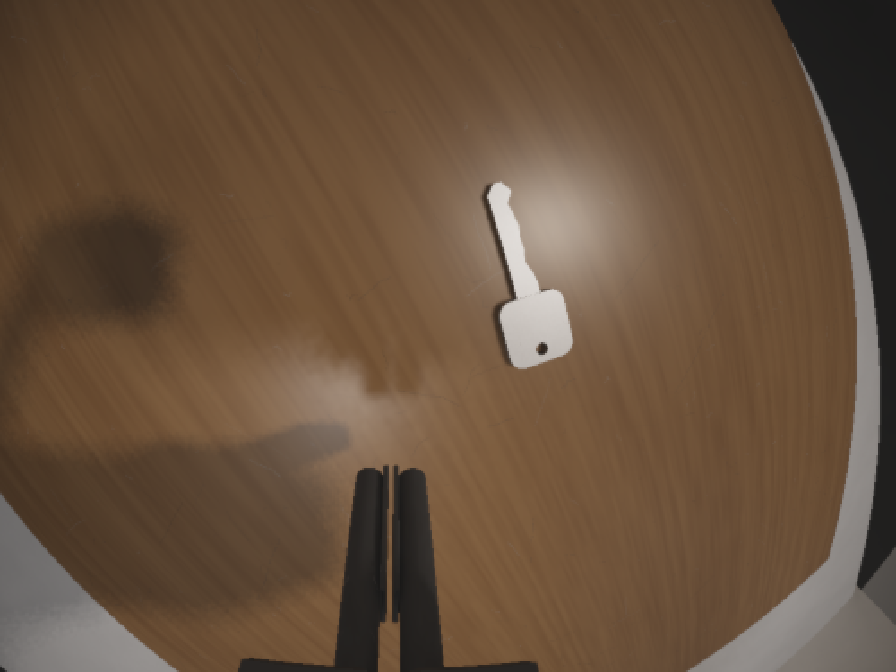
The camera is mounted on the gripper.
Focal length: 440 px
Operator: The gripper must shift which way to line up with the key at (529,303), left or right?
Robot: Right.
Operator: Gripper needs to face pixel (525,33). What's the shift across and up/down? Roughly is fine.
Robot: Right 4 cm and up 12 cm.
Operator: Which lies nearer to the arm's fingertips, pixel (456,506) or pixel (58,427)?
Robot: Pixel (456,506).
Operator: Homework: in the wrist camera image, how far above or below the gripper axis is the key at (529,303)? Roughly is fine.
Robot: Up 3 cm.
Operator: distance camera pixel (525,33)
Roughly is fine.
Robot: Around 9 cm.
